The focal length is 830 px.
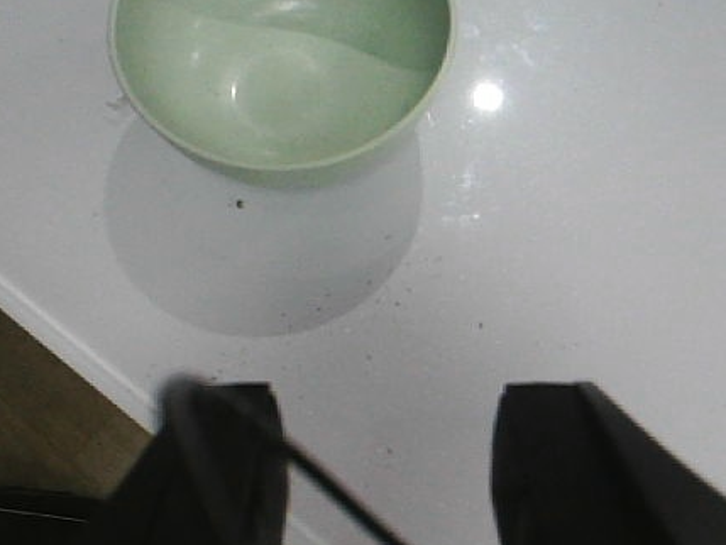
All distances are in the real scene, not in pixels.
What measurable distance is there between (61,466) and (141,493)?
103.9 cm

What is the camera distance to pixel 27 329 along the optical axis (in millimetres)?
340

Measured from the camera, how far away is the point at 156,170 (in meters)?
0.36

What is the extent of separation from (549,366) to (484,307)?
34 mm

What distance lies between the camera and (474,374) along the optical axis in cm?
33.0

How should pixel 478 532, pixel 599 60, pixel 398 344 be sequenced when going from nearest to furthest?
pixel 478 532
pixel 398 344
pixel 599 60

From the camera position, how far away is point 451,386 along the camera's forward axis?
32.8cm

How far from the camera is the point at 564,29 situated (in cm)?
38.6

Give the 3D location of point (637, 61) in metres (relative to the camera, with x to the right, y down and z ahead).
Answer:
(0.127, -0.097, 0.380)

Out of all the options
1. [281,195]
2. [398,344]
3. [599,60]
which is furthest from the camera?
[599,60]

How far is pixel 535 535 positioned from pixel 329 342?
0.826 feet

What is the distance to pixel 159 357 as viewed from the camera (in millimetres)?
332

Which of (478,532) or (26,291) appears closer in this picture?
(478,532)

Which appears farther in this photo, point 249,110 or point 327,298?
point 249,110

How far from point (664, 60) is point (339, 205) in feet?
0.55

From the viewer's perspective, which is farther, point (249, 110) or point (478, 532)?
point (249, 110)

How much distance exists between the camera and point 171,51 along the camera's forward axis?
1.131 ft

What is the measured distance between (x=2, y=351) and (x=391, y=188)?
2.928 feet

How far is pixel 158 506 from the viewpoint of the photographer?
0.09 metres

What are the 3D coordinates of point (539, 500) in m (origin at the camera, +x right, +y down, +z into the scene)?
(0.018, 0.023, 0.088)

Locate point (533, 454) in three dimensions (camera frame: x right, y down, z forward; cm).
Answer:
(1.9, 2.0, 9.4)

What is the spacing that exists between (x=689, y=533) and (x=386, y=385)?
25.2 cm

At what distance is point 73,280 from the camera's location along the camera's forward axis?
0.34 meters
